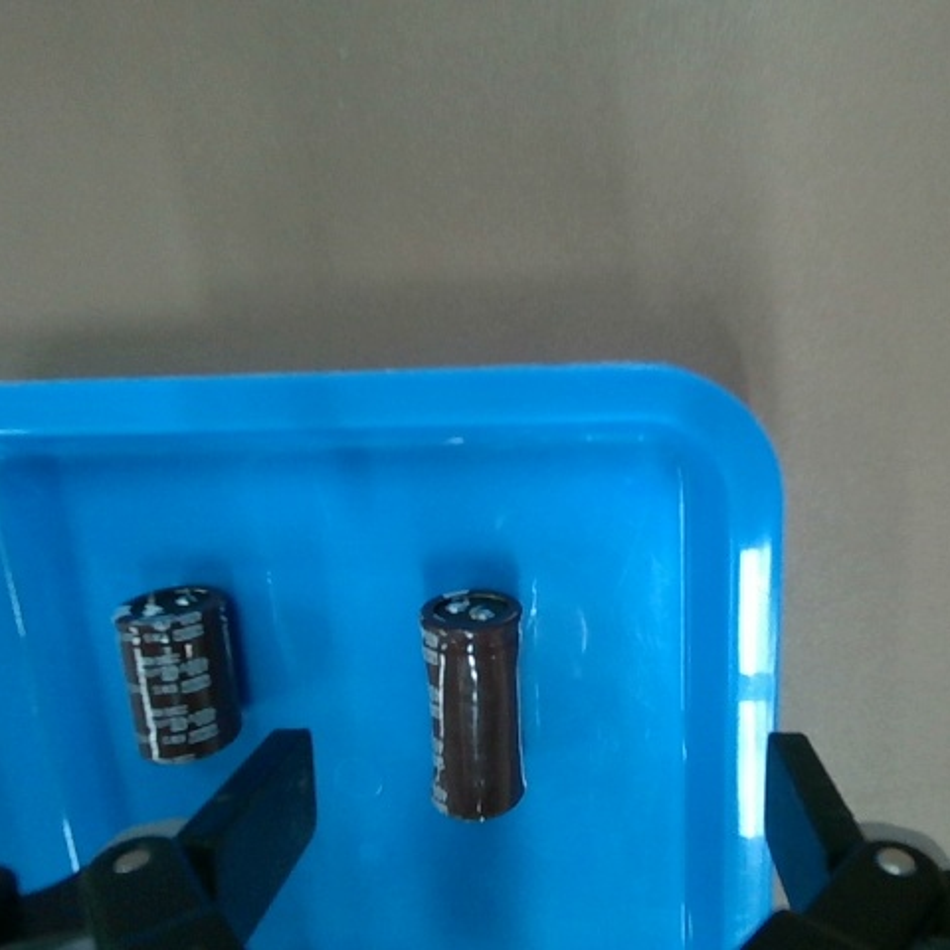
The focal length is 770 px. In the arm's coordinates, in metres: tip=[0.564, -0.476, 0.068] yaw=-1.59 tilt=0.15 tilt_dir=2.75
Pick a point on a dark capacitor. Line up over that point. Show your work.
Dark capacitor: at (474, 703)
Where the gripper would land: (567, 630)
Gap right in the image: about -0.023 m
Gap up in the image: about -0.007 m
Image right, in the arm's axes = (cos(yaw), sin(yaw)) = (cos(-1.59), sin(-1.59)) = (-0.019, -1.000)
Image up, in the arm's axes = (-sin(yaw), cos(yaw)) = (1.000, -0.019)
Move = gap right * image right + gap up * image up = -0.023 * (-0.019, -1.000) + (-0.007) * (1.000, -0.019) = (-0.007, 0.023) m
Target = tip + move = (0.564, -0.476) + (-0.007, 0.023) = (0.557, -0.453) m
Distance to move = sqrt((-0.007)^2 + 0.023^2) = 0.024 m
Already lined up (within 0.02 m)? 0.024 >= 0.02, so no
